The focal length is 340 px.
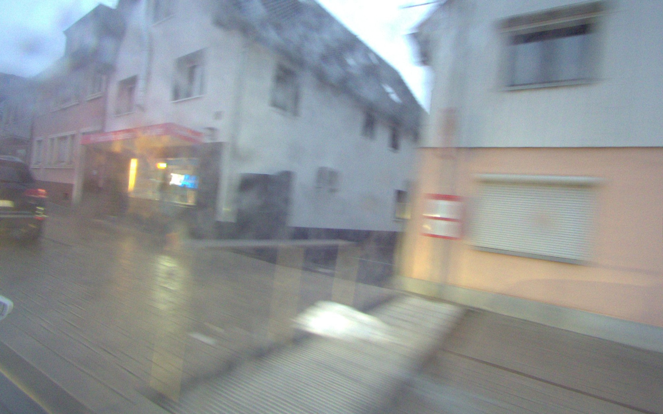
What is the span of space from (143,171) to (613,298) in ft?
42.2

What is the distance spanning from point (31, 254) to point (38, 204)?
1.12m

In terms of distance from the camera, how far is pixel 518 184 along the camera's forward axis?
5759 millimetres

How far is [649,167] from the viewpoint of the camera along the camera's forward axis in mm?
4909

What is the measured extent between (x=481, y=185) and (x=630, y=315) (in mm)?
2774

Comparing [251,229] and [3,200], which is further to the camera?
[251,229]

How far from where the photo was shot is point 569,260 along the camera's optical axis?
534cm

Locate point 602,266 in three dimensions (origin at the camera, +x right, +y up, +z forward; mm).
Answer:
(4065, -723, 5135)

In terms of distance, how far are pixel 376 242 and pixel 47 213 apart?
37.4ft

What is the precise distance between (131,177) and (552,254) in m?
12.9

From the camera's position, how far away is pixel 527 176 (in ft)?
18.5

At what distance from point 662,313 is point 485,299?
2.28 metres

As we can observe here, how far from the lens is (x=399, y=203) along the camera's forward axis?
17.2 m

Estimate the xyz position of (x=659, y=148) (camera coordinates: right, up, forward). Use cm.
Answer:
(464, 93, 485)

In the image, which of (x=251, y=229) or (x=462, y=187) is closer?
(x=462, y=187)

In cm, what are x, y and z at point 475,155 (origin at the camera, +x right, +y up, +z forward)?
(257, 105, 615)

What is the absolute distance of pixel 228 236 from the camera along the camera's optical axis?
8.99 metres

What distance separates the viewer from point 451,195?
629cm

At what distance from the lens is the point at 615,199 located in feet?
16.7

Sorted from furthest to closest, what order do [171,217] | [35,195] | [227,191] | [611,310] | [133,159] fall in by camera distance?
[133,159] > [171,217] > [227,191] > [35,195] > [611,310]

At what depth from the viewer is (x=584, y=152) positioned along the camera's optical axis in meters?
5.30

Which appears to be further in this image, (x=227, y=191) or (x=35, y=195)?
(x=227, y=191)

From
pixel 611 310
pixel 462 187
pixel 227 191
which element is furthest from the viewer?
pixel 227 191
